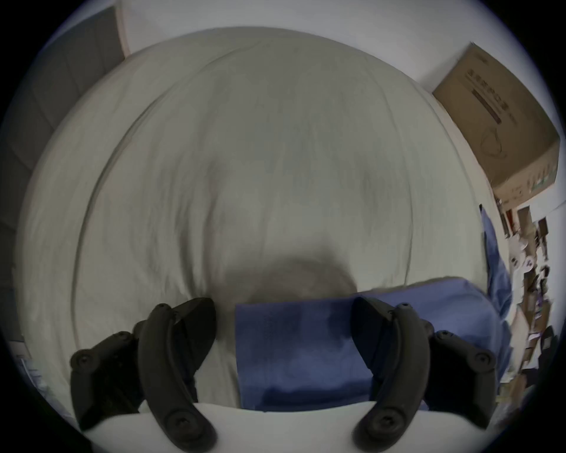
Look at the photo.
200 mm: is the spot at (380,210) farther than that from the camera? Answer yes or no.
no
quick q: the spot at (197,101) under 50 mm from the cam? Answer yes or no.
no
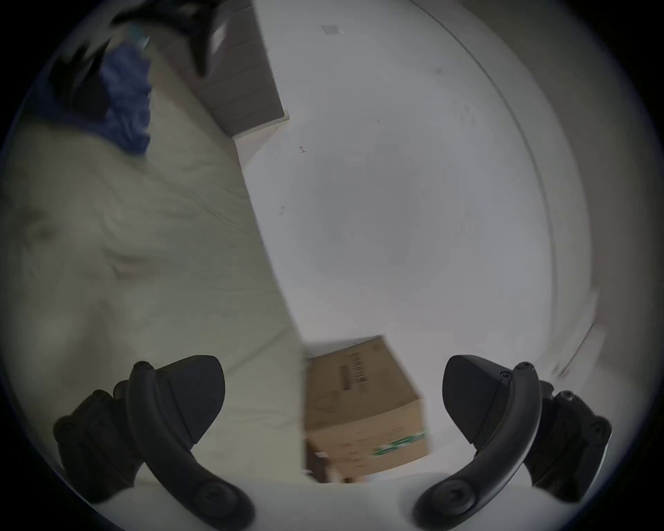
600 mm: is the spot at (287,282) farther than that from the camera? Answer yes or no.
yes
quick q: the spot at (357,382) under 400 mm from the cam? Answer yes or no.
no
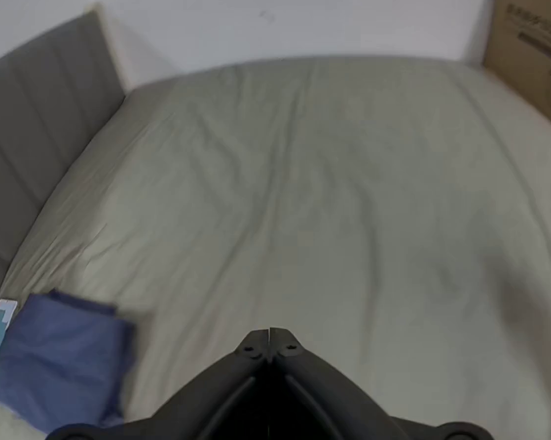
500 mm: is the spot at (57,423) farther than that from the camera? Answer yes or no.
no
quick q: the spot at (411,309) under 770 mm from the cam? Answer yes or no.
yes
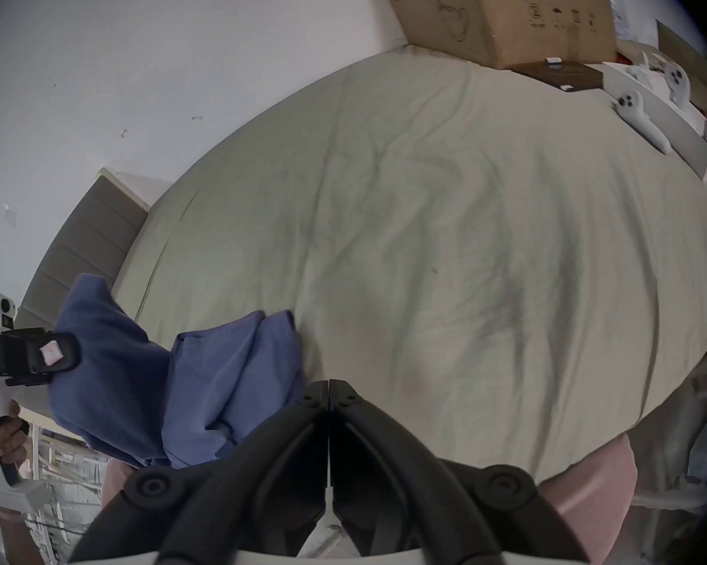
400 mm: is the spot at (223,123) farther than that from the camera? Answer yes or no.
yes
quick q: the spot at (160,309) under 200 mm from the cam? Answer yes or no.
no
